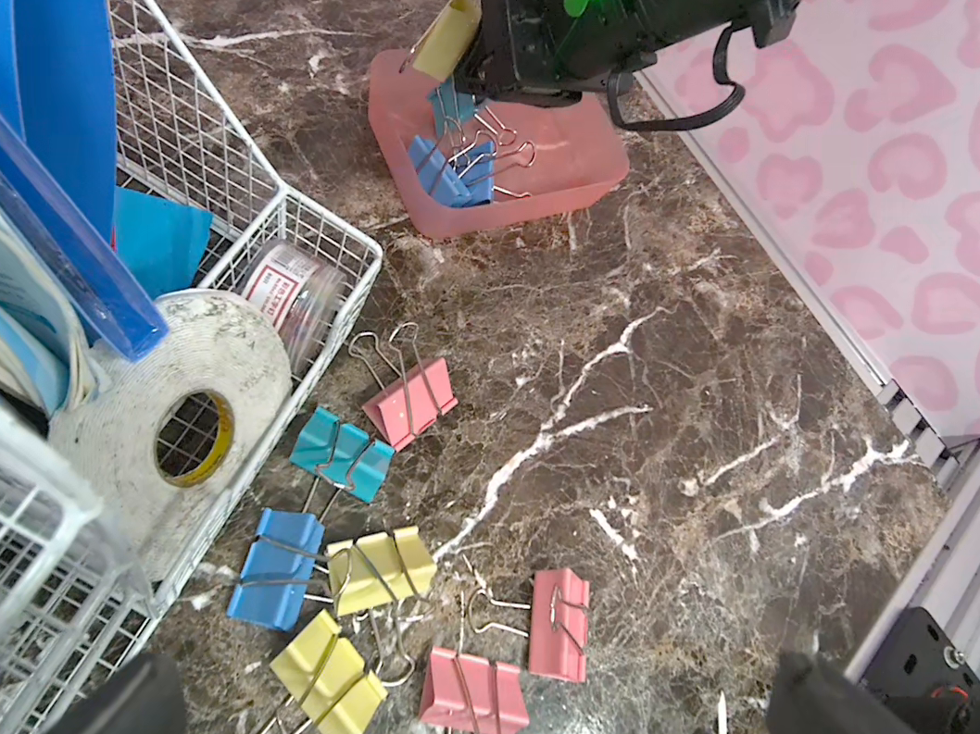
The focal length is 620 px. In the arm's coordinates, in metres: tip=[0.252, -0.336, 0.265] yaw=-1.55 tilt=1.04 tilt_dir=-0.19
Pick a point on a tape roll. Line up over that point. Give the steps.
Tape roll: at (220, 360)
Where the gripper would land: (301, 714)
Gap right in the picture ≈ -0.061 m
Gap up in the picture ≈ 0.129 m
Picture right, in the arm's axes = (cos(yaw), sin(yaw)) = (cos(-1.55), sin(-1.55)) = (0.021, -1.000)
Picture up, in the arm's axes = (-sin(yaw), cos(yaw)) = (1.000, 0.021)
Move = gap right * picture right + gap up * picture up = -0.061 * (0.021, -1.000) + 0.129 * (1.000, 0.021) = (0.128, 0.064) m
Goal = tip + move = (0.252, -0.336) + (0.128, 0.064) = (0.380, -0.272) m
Length of the move = sqrt(0.128^2 + 0.064^2) = 0.143 m
Lined up before moving (within 0.02 m)? 0.143 >= 0.02, so no
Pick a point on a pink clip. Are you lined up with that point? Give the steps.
Pink clip: at (461, 676)
Where the gripper would land: (301, 714)
Gap right in the picture ≈ 0.075 m
Gap up in the picture ≈ 0.016 m
Picture right, in the arm's axes = (cos(yaw), sin(yaw)) = (cos(-1.55), sin(-1.55)) = (0.021, -1.000)
Picture up, in the arm's axes = (-sin(yaw), cos(yaw)) = (1.000, 0.021)
Move = gap right * picture right + gap up * picture up = 0.075 * (0.021, -1.000) + 0.016 * (1.000, 0.021) = (0.018, -0.075) m
Goal = tip + move = (0.252, -0.336) + (0.018, -0.075) = (0.270, -0.411) m
Length of the move = sqrt(0.018^2 + (-0.075)^2) = 0.077 m
Lined up (within 0.02 m)? 0.077 >= 0.02, so no
